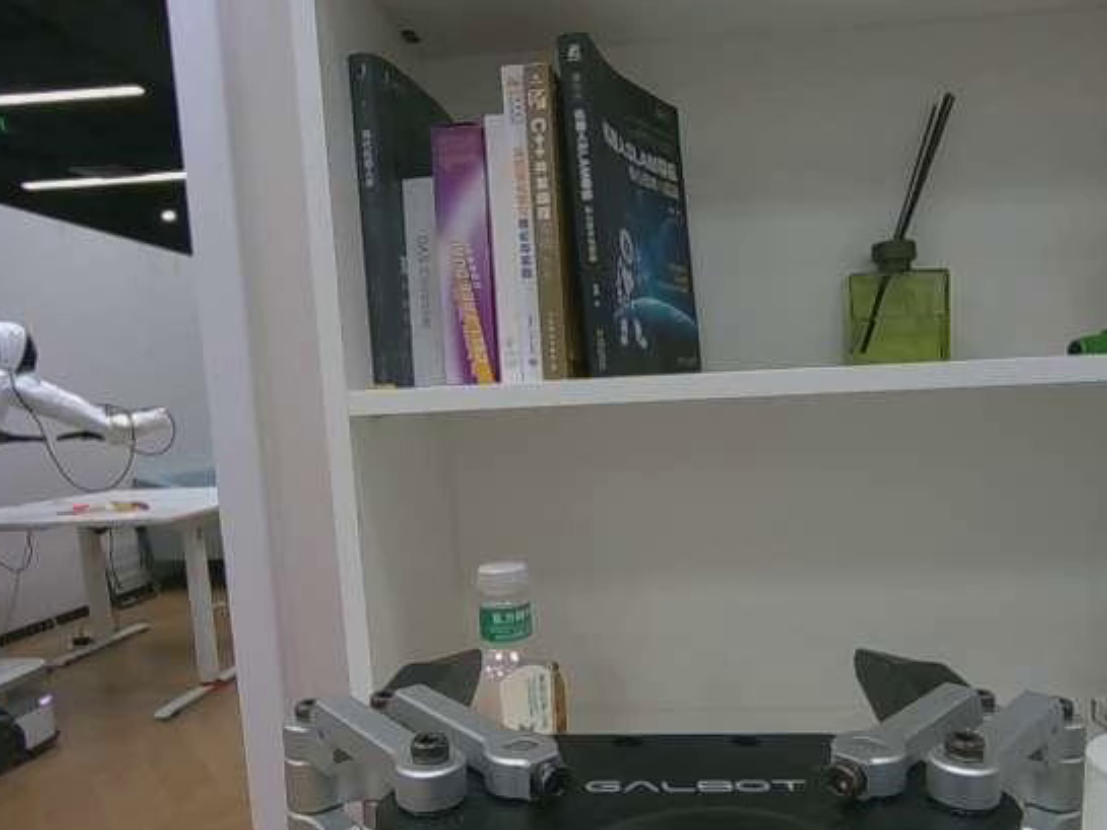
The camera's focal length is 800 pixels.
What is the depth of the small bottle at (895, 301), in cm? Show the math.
Physical size ≈ 8.9 cm
Opposite edges: (850, 301), (947, 301)
Size in pixels = 947 − 850 = 97 px
Distance from the camera = focal length × physical size ÷ size in pixels = 800 × 8.9 ÷ 97 = 73.4 cm
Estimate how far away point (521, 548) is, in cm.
83.9
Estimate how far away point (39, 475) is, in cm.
413.6
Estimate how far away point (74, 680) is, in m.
3.393
